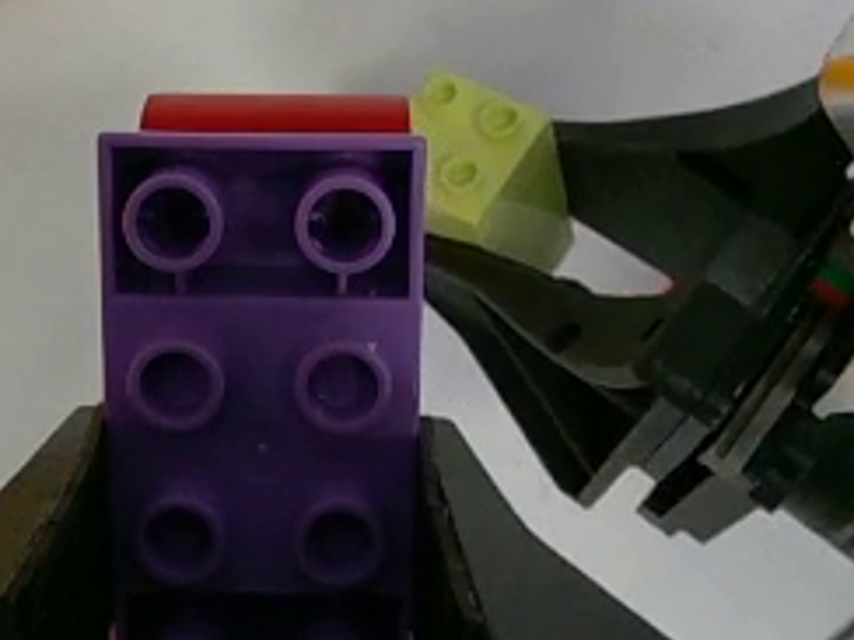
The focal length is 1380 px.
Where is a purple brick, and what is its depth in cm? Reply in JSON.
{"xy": [260, 421], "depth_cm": 13.2}
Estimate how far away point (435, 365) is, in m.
0.42
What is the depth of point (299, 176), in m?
0.13
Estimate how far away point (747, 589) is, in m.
0.52
